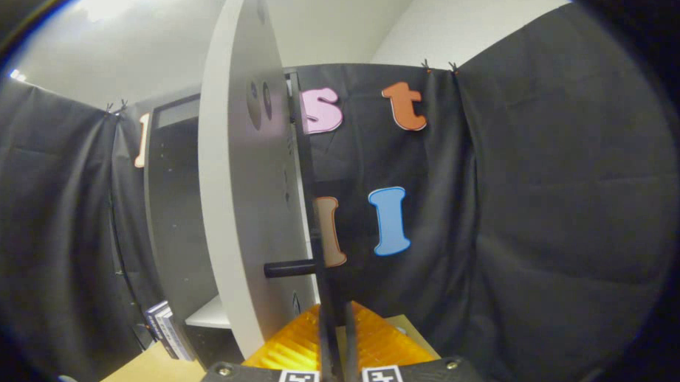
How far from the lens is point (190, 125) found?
2.018 feet

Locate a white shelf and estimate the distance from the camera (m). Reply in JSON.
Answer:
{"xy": [210, 315], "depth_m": 0.465}

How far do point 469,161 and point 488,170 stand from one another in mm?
105

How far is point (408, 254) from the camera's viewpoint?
91.3cm

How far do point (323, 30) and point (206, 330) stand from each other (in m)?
2.152

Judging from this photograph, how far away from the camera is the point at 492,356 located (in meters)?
0.682

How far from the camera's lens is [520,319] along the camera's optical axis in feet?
2.020

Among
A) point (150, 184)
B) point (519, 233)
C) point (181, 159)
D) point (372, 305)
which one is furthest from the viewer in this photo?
point (372, 305)

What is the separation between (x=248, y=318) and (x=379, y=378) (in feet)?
0.227

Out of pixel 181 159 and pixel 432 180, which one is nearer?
pixel 181 159

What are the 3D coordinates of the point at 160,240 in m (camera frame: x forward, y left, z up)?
(0.420, 0.400, -0.117)

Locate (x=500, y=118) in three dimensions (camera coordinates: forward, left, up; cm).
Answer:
(77.8, -64.5, 35.2)

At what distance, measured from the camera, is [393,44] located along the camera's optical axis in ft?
4.907

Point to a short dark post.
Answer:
(290, 268)

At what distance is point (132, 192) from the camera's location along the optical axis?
72.7cm

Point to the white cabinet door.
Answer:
(232,179)

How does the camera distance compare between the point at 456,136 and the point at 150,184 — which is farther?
the point at 456,136

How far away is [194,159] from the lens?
0.644 meters

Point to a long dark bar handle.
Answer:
[305,179]

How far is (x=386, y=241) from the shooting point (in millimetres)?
905

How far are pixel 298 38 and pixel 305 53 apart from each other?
21.4 centimetres

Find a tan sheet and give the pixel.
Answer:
(155, 378)
